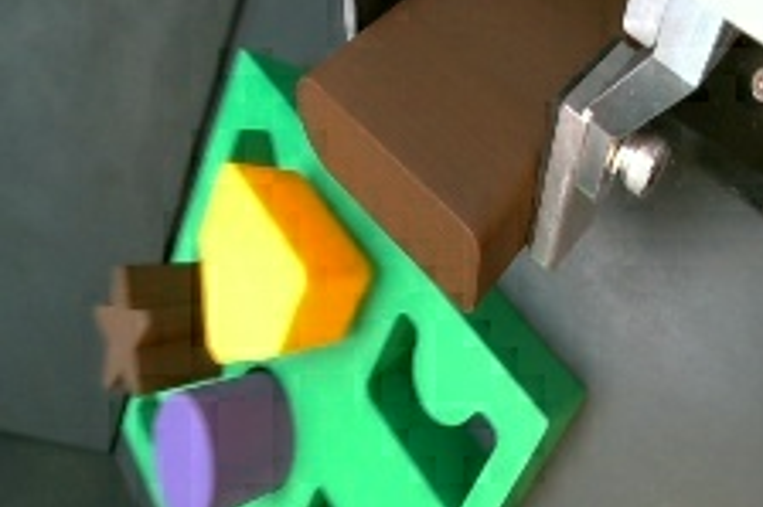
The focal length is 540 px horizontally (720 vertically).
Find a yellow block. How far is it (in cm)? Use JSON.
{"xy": [281, 273], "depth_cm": 21.2}
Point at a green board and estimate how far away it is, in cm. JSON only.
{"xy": [424, 433], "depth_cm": 25.6}
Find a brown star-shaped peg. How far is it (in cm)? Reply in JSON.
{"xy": [151, 324], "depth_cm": 27.3}
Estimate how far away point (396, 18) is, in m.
0.155
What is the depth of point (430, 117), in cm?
13.6
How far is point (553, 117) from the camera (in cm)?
11.7
